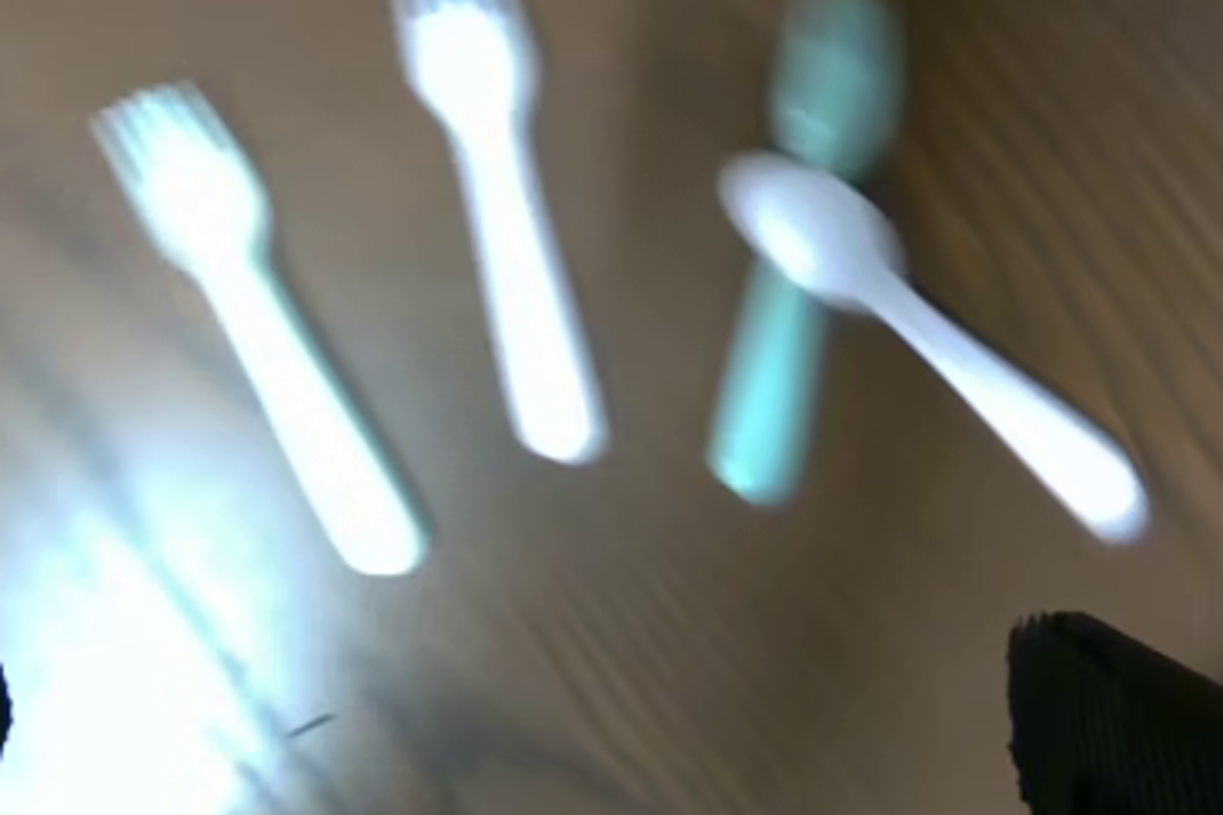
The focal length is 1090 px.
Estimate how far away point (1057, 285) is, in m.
0.338
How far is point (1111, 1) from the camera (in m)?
0.337
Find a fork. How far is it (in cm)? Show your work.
Location: (185, 168)
Edge pixels: (137, 94), (416, 566)
Apparent size = sqrt((416 - 137)^2 + (566 - 94)^2) = 548 px
Physical size: about 16.7 cm
Distance from the camera = focal length * physical size / apparent size = 1090 * 16.7 / 548 = 33.2 cm
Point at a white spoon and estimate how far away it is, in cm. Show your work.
Location: (806, 218)
Edge pixels: (738, 160), (1145, 521)
Apparent size = sqrt((1145 - 738)^2 + (521 - 160)^2) = 544 px
Physical size: about 17.0 cm
Distance from the camera = focal length * physical size / apparent size = 1090 * 17.0 / 544 = 34.1 cm
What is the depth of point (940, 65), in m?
0.335
